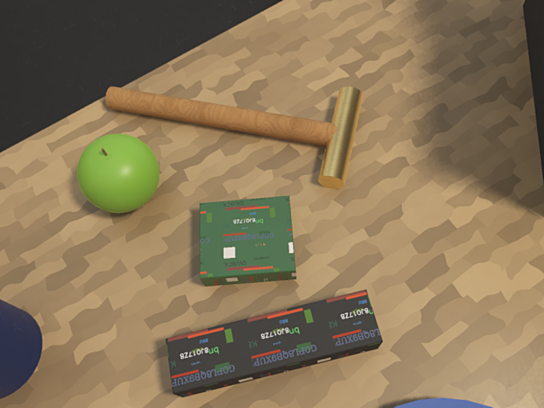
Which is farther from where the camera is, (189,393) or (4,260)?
(4,260)

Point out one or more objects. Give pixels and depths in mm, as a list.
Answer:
- hammer (259, 123): 543 mm
- box (272, 343): 432 mm

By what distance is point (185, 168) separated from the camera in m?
0.553

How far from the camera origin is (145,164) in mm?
491

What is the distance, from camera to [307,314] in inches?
17.35

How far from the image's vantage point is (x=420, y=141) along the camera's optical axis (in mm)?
548

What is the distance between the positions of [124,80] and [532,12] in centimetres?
134.8

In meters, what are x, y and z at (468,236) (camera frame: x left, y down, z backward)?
(-0.189, 0.031, -0.500)

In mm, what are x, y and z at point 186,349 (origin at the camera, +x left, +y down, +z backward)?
(72, 122, -435)

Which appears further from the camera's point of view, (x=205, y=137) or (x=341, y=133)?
(x=205, y=137)

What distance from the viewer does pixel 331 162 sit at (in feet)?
1.686

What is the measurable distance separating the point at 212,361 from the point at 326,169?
21.1 cm

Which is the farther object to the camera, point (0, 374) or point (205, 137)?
point (205, 137)

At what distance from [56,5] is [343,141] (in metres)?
1.686

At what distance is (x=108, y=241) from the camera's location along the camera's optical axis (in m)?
0.522

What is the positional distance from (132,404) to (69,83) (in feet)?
4.791

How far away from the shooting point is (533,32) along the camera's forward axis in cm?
57.7

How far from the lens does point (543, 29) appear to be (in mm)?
549
